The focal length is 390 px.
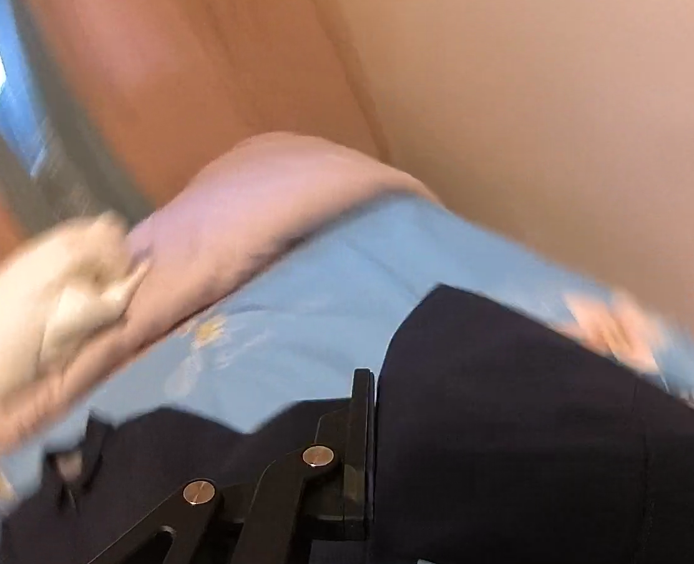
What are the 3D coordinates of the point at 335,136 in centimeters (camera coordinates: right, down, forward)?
(-4.7, -51.7, 131.8)

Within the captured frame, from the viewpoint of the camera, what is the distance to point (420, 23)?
0.882 m

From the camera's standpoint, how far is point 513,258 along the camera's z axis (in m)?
0.424

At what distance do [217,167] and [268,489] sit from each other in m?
1.142

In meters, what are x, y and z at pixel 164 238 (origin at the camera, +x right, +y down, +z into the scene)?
(-0.380, -0.090, 0.740)

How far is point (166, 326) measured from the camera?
590 mm

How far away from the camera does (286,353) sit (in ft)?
1.444

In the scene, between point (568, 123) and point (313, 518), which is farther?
point (568, 123)

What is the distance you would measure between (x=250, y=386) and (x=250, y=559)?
38.2cm

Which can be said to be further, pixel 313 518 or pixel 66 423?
pixel 66 423

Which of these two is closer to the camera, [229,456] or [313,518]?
[313,518]

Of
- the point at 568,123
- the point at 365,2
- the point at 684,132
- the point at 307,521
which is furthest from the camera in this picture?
the point at 365,2

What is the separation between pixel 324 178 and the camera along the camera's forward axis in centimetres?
67.0

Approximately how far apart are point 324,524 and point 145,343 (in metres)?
0.616

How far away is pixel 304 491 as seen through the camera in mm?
73

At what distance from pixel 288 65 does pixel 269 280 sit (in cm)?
95.8

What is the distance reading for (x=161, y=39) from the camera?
39.57 inches

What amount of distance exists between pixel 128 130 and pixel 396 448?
1.339 meters

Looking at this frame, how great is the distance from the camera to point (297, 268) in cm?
58.9

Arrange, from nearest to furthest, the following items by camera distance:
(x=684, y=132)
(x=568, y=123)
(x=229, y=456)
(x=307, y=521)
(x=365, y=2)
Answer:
1. (x=307, y=521)
2. (x=229, y=456)
3. (x=684, y=132)
4. (x=568, y=123)
5. (x=365, y=2)

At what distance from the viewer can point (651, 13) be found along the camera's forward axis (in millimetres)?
371

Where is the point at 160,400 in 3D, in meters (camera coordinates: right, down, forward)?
(-0.252, 0.155, 0.459)

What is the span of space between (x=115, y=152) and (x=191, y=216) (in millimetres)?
596
